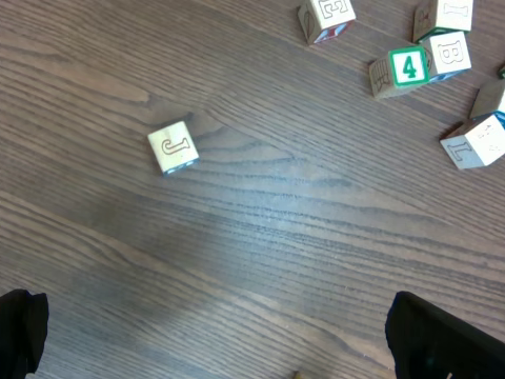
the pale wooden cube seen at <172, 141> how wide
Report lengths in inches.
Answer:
roughly 1.1 inches
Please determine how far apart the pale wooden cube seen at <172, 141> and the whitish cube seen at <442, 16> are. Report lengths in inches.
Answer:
roughly 9.4 inches
